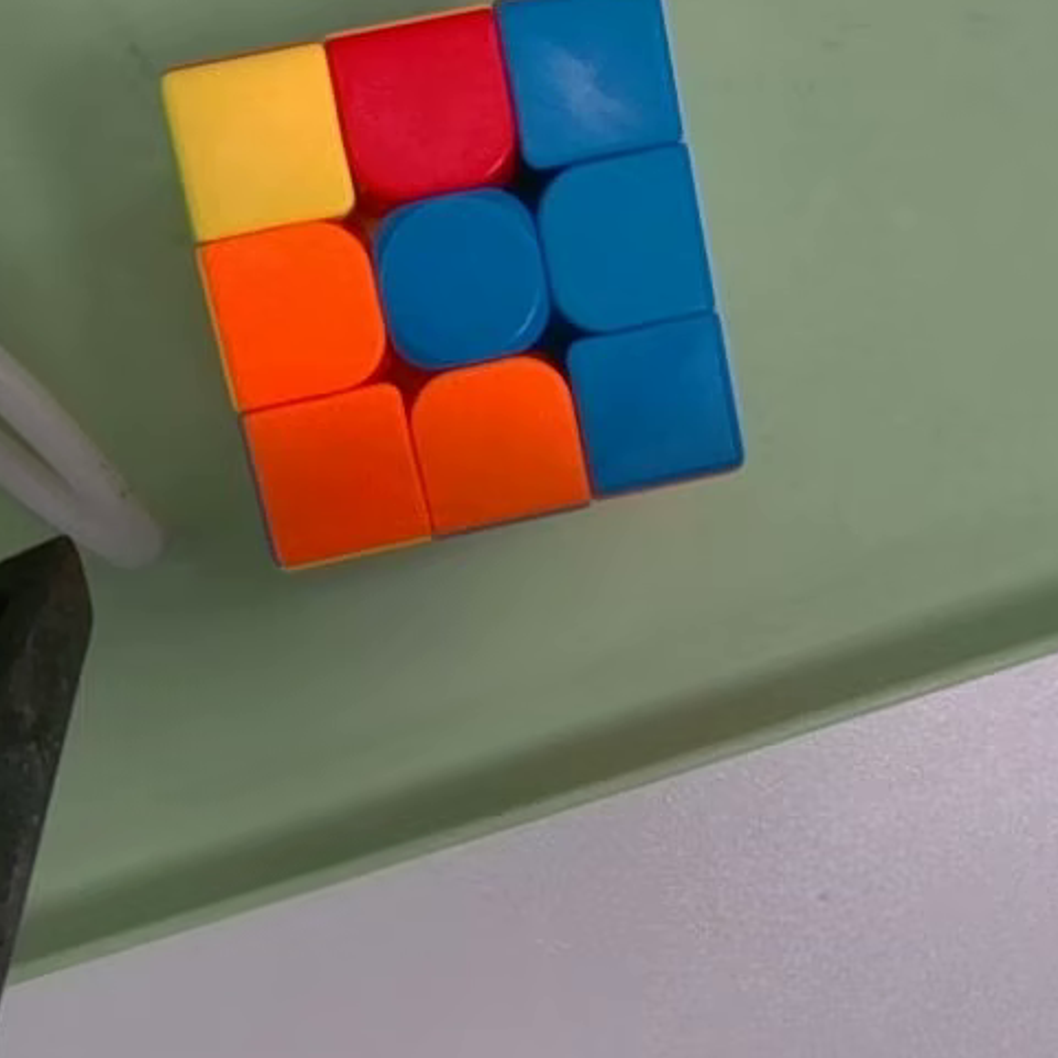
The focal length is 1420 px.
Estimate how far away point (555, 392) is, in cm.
16.0
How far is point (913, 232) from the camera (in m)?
0.214
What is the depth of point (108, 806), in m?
0.223
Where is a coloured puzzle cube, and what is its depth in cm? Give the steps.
Location: (438, 179)
Edge pixels: (406, 24), (512, 520)
Size in pixels = √((512 - 406)² + (520 - 24)²) = 507 px
Actual size ≈ 5.5 cm
Depth = focal length × actual size / size in pixels = 1420 × 5.5 / 507 = 15.4 cm
